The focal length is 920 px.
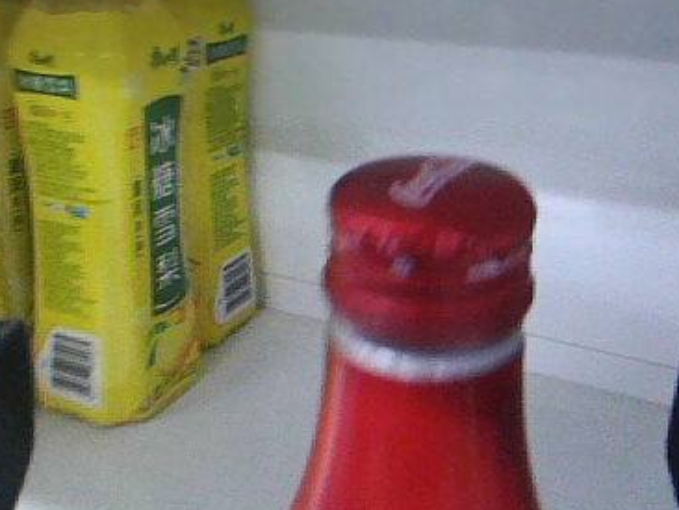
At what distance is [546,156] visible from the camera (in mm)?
404

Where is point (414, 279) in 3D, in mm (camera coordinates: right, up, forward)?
(9, -3, 110)

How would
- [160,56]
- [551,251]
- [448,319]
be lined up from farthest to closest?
[551,251] > [160,56] > [448,319]

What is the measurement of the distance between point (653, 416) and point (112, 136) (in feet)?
0.881

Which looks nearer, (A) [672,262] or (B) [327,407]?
(B) [327,407]

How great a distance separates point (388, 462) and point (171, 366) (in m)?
0.308

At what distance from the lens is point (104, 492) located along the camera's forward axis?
0.374 m

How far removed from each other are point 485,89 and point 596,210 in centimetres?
7.3

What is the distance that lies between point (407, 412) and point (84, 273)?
11.12 inches

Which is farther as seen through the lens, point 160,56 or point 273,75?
point 273,75

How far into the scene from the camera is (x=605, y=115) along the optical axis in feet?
1.268

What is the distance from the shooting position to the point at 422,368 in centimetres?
11.6

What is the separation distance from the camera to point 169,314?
1.344 ft

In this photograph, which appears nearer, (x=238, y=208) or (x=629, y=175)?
(x=629, y=175)

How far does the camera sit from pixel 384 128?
435 mm

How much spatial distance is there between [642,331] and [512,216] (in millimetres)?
324

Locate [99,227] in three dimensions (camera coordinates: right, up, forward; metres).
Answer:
(-0.095, 0.011, 0.369)

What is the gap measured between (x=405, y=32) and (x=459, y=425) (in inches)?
12.63

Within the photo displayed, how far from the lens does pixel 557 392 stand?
1.444 feet

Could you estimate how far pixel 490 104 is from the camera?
0.407 metres

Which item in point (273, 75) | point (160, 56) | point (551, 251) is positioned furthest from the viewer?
point (273, 75)

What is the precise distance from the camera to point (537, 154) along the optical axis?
40.5 centimetres

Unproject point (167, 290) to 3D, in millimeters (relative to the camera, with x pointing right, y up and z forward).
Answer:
(-75, -15, 405)
